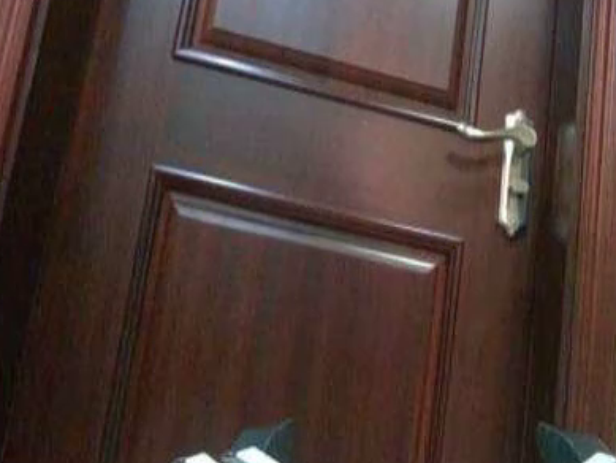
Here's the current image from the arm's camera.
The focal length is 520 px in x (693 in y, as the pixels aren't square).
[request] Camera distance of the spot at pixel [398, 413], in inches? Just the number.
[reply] 27.5
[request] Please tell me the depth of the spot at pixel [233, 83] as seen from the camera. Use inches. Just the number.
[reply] 30.8
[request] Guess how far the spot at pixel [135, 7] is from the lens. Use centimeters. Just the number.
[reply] 80.4
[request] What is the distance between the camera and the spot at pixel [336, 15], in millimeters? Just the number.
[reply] 796
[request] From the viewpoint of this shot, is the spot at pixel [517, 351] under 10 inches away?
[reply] no
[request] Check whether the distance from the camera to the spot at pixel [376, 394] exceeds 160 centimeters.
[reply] no
